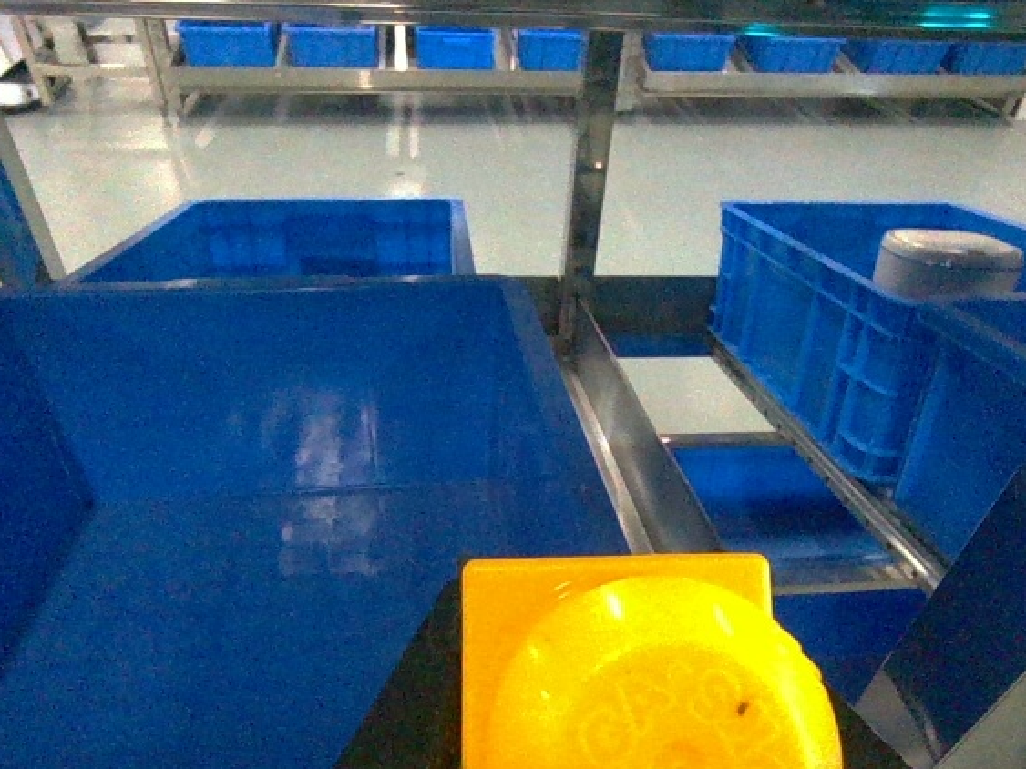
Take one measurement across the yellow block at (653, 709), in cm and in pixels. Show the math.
Real span ≈ 3.2 cm
Edges: (463, 709), (830, 709)
Span in the image = 830 − 463 = 367 px
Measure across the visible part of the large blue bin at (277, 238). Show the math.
Real span ≈ 33.1 cm
Edges: (122, 242), (468, 234)
Span in the image = √((468 − 122)² + (242 − 234)²) = 346 px
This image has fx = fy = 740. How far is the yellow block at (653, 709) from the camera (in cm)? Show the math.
Distance from the camera = focal length × real span / span in the image = 740 × 3.2 / 367 = 6.5 cm
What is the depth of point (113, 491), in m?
0.55
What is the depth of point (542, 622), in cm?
7.4
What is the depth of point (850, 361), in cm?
65.3
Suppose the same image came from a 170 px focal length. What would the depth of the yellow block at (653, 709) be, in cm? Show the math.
Distance from the camera = focal length × real span / span in the image = 170 × 3.2 / 367 = 1.5 cm
